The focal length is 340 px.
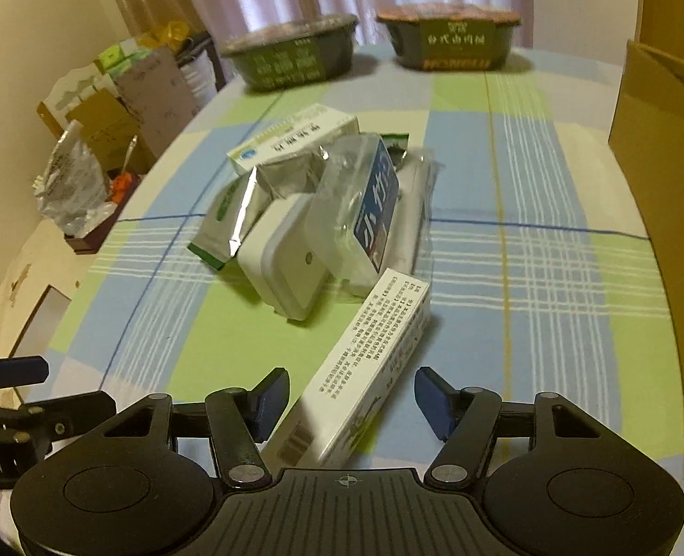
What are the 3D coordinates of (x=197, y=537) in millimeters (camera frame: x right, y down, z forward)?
(-23, 40, 39)

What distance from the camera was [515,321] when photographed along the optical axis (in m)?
0.20

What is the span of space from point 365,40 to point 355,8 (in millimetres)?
159

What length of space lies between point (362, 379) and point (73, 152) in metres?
1.12

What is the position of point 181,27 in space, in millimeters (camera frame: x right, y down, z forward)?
(-694, -1092, 1089)

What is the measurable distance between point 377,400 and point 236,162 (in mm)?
266

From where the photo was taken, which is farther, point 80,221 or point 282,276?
point 80,221

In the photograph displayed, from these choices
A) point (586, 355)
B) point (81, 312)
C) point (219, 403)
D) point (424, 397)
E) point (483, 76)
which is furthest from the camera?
point (483, 76)

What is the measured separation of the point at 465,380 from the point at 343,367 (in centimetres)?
7.4

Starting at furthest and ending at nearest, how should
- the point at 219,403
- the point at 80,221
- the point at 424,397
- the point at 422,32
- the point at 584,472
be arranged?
the point at 80,221
the point at 422,32
the point at 424,397
the point at 219,403
the point at 584,472

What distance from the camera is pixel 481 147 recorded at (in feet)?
0.99

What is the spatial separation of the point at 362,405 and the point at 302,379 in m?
0.06

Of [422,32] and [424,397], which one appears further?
[422,32]

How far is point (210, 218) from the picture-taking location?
10.11 inches

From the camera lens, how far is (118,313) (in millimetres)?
268

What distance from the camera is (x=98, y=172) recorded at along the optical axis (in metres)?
0.87

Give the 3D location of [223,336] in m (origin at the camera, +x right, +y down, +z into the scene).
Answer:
(-0.084, 0.041, 0.232)

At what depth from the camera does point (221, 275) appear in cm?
26.7

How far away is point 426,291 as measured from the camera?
0.582ft

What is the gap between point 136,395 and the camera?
0.703ft

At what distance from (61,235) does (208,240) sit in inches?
46.83

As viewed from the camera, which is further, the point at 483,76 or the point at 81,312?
the point at 483,76

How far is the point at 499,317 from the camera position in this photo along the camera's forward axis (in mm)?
200
